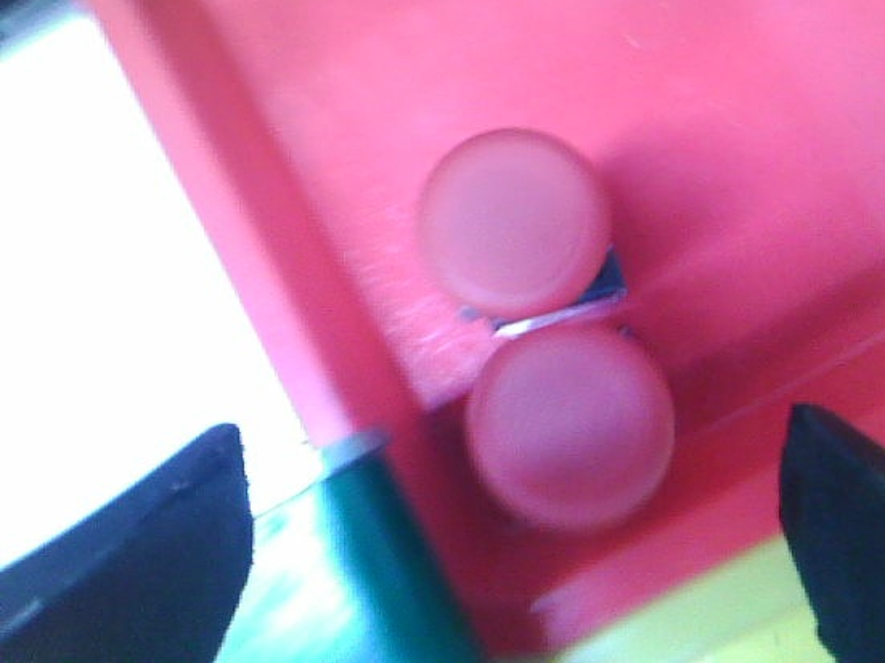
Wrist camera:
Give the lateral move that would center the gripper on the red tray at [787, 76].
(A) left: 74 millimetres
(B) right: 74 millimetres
(B)
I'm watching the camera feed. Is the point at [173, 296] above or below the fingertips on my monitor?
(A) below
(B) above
(B)
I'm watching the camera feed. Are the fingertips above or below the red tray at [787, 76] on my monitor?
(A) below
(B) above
(A)
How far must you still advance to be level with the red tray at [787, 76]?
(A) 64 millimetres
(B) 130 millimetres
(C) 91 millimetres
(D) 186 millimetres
(B)
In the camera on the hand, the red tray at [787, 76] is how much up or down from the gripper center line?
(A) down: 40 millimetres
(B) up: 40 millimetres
(B)
